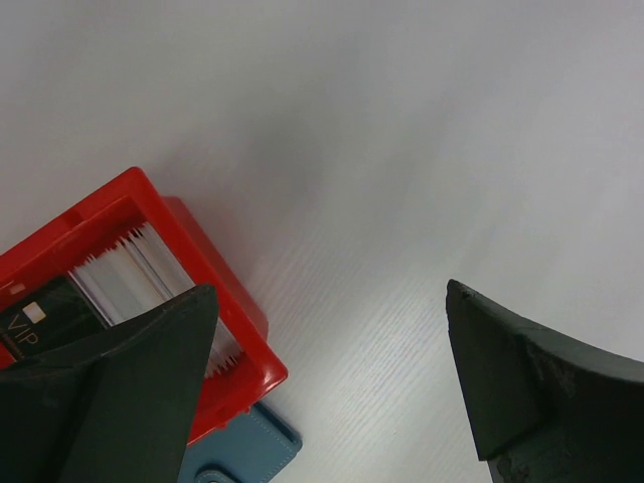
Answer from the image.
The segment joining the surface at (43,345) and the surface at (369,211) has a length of 21.6cm.
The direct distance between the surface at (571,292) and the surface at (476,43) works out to 18.5cm.
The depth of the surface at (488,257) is 27.1cm.
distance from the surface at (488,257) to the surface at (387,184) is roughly 8.7cm
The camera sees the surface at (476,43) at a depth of 25.5cm.
